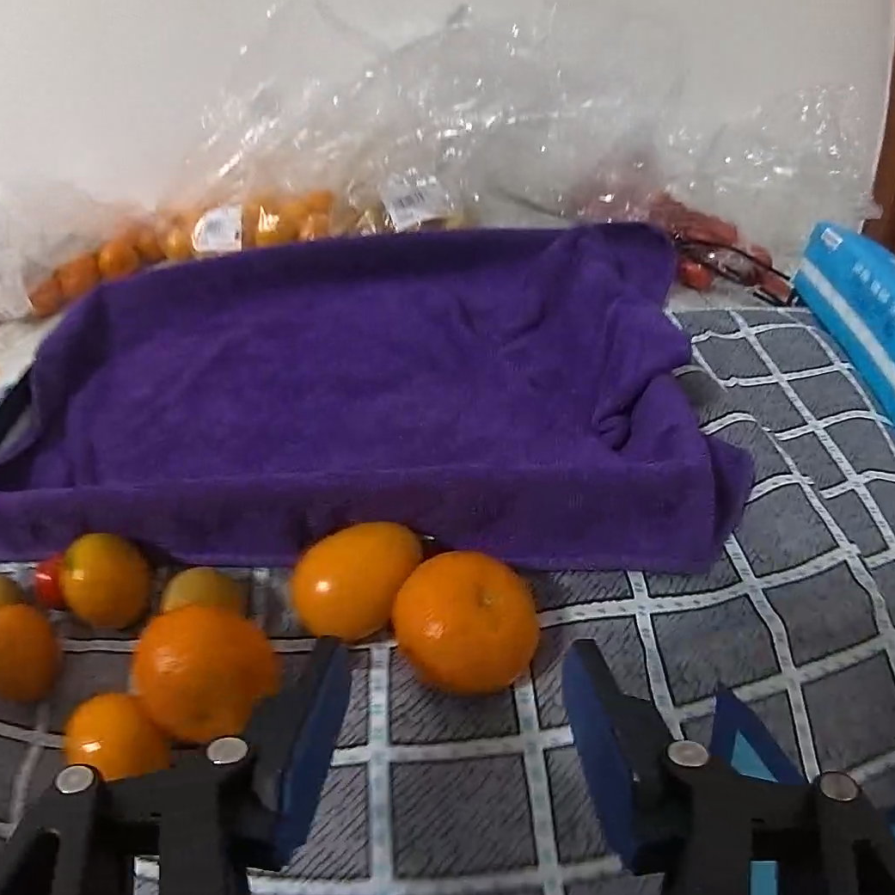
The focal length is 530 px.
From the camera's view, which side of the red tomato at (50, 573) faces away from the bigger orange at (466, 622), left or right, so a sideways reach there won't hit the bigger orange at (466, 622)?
left
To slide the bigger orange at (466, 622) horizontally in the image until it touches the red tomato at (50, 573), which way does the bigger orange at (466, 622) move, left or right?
left
